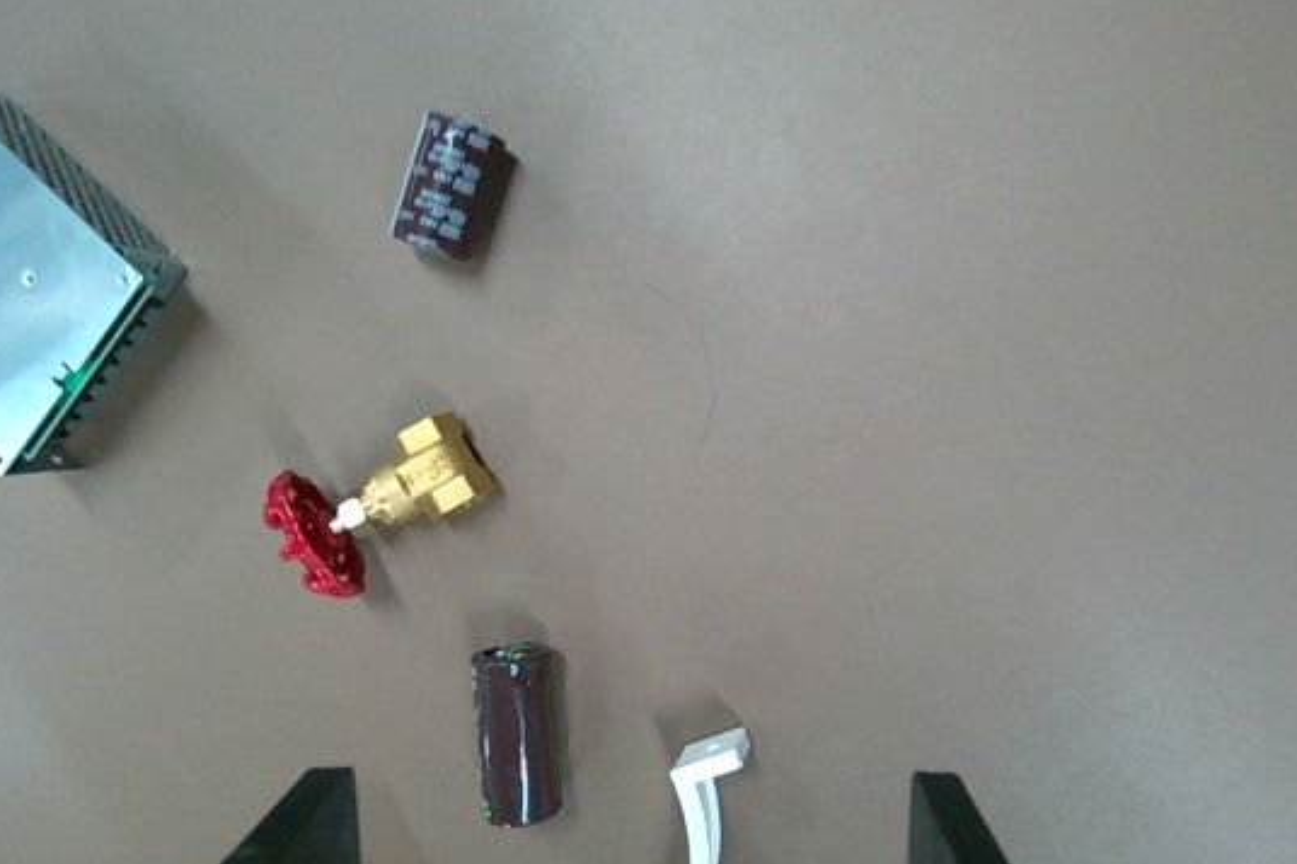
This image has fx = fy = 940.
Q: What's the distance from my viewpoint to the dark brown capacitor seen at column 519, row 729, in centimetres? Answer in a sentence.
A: In this image, the depth of the dark brown capacitor seen at column 519, row 729 is roughly 33.9cm.
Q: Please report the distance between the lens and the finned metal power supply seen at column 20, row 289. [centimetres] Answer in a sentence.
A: The distance from the camera to the finned metal power supply seen at column 20, row 289 is 34.2cm.
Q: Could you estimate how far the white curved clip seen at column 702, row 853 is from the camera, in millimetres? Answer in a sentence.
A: Measured from the camera, the white curved clip seen at column 702, row 853 is 331mm away.
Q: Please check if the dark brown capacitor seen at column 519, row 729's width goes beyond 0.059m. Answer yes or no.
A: no
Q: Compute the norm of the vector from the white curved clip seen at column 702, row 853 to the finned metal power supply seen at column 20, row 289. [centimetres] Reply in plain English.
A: Straight-line distance, the white curved clip seen at column 702, row 853 to the finned metal power supply seen at column 20, row 289: 32.2cm.
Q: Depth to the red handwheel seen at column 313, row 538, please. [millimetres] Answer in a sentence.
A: Measured from the camera, the red handwheel seen at column 313, row 538 is 331mm away.
